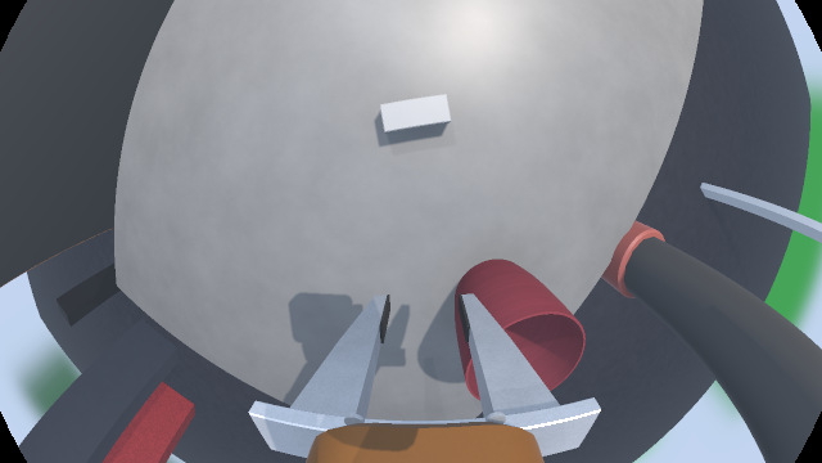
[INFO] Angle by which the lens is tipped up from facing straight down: 18 deg
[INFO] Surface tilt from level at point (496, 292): 88 deg
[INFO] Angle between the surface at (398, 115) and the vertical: 90 deg
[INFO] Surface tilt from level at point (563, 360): 90 deg
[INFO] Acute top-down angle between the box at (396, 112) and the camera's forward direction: 82 deg
